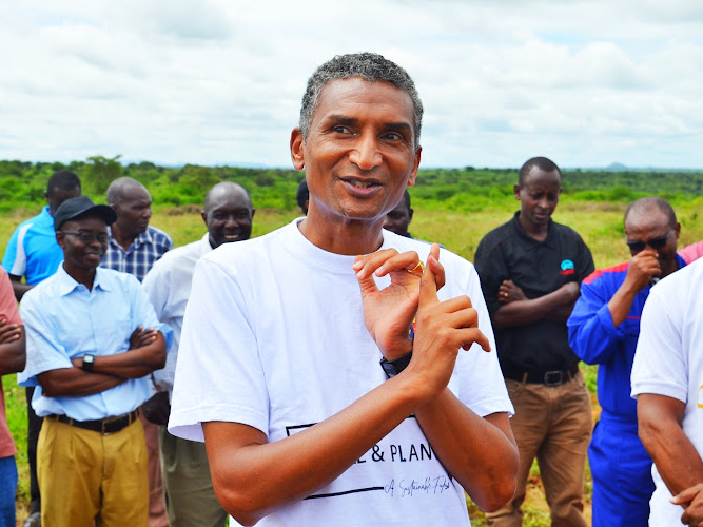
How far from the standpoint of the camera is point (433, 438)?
5.09 ft

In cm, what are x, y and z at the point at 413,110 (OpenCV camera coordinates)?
(15, -38, 174)

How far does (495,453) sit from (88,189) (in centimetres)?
4116

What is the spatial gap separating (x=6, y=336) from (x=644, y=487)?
3.30 m

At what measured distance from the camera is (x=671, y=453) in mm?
2530

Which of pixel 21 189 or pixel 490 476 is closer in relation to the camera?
pixel 490 476

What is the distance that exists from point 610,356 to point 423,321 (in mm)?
2499

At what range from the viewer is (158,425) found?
183 inches

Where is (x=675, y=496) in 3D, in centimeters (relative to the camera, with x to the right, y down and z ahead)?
(115, 83, 252)

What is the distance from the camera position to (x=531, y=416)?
176 inches

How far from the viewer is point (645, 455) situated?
345 cm

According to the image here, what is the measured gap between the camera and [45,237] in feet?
18.2

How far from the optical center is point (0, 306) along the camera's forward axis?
3.78m

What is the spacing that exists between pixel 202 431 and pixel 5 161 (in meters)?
62.9

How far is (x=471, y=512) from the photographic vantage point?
524 cm

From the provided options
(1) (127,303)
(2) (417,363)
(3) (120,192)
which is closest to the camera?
(2) (417,363)

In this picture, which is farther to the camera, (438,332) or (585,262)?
(585,262)

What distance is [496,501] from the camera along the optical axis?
5.45 feet

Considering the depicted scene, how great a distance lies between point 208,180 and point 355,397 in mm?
42819

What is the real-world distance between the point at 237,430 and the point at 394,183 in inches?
26.7

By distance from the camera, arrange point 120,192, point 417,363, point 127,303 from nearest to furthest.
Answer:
1. point 417,363
2. point 127,303
3. point 120,192

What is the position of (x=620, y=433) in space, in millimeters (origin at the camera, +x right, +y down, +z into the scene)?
(1343, 851, 3549)

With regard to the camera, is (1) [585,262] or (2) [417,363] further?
(1) [585,262]
